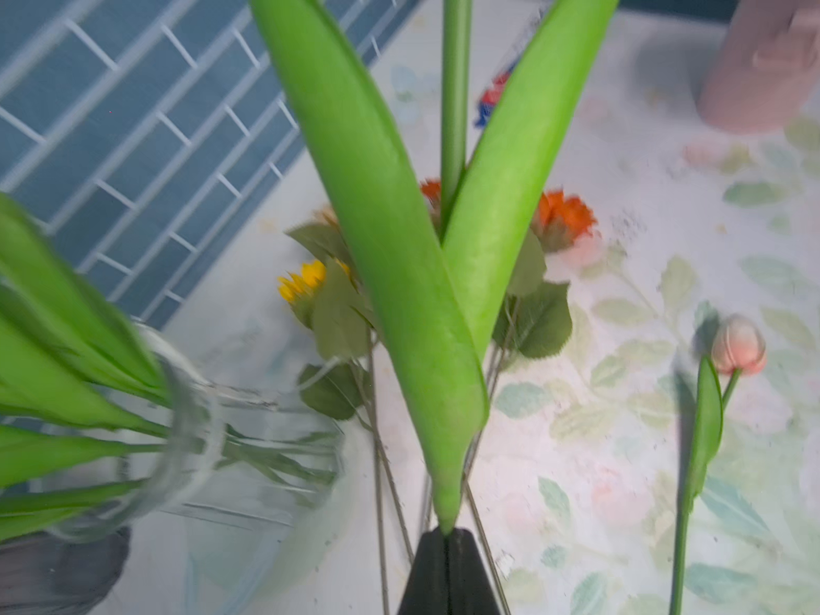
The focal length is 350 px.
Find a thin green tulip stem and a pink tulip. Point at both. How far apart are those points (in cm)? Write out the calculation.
Thin green tulip stem: pixel (734, 380), depth ≈ 28.2 cm
Pink tulip: pixel (740, 347), depth ≈ 27.0 cm
Offset in the image plane ≈ 2.6 cm
Depth offset = 28.2 − 27.0 = 1.2 cm
Distance = √(offset in the image plane² + depth offset²) = √(2.6² + 1.2²) = 2.9 cm
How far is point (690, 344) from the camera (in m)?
0.304
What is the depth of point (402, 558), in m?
0.293
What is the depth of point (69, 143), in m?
0.324
